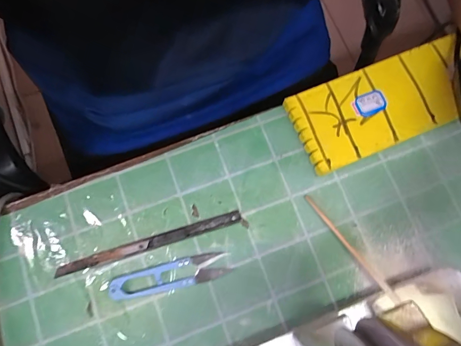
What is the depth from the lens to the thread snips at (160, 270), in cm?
29.0
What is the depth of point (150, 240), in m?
0.292
